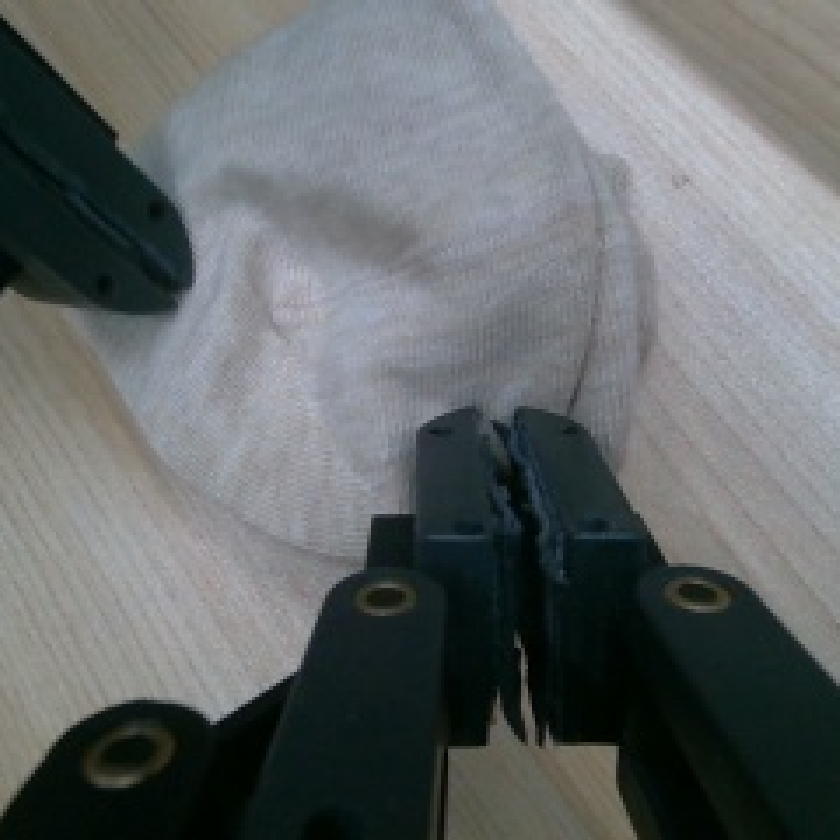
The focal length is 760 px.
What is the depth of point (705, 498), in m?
0.114
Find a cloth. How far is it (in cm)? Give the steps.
Pixel: (376, 166)
Opposite edges: (149, 440), (586, 149)
Apparent size = sqrt((586 - 149)^2 + (440 - 149)^2) = 525 px
Real size: about 7.0 cm
Depth = focal length * real size / apparent size = 760 * 7.0 / 525 = 10.1 cm
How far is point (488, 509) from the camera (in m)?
0.069
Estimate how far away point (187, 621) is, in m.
0.120
